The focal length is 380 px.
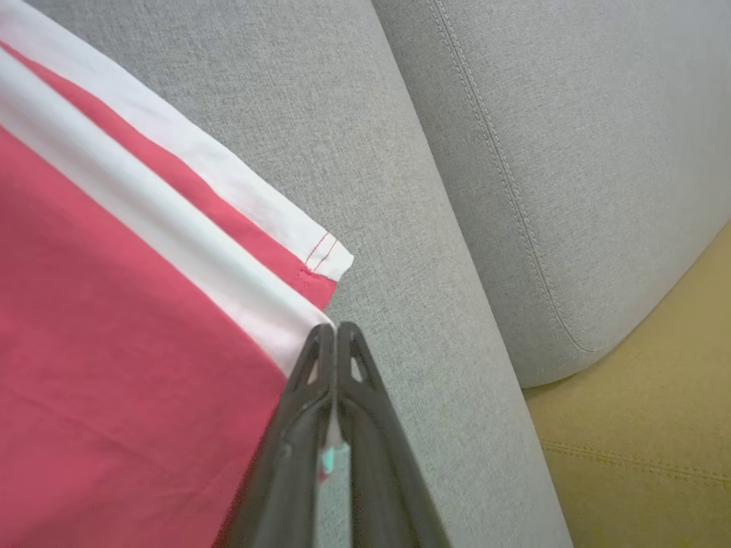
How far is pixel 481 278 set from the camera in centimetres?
39.1

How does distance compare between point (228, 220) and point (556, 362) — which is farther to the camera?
point (556, 362)

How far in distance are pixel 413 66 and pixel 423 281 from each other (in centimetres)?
24.7

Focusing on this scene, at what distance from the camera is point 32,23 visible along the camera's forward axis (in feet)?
0.42

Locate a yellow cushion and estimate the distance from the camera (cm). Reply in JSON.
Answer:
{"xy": [680, 426], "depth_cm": 32.5}

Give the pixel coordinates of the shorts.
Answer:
[33,305]

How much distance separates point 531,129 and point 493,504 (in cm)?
32.3

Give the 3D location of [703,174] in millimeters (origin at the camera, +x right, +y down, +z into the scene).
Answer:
(505, -148, 601)

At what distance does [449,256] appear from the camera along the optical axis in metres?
0.26

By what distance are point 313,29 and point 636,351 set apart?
471mm

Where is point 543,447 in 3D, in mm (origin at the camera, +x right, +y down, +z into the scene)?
(185, 182, 393)

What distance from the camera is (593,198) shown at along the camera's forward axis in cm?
39.7

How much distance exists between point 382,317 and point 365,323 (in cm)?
1.3

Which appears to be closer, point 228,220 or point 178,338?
point 178,338

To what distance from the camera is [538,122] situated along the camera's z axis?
37.8 cm

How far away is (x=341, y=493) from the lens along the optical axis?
0.516 ft

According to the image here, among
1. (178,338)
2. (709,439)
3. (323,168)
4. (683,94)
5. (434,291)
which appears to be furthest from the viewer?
(683,94)

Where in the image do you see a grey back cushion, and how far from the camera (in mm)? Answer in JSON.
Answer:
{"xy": [603, 152], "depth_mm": 414}

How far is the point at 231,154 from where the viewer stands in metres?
0.16

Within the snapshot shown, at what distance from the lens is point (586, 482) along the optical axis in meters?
0.35
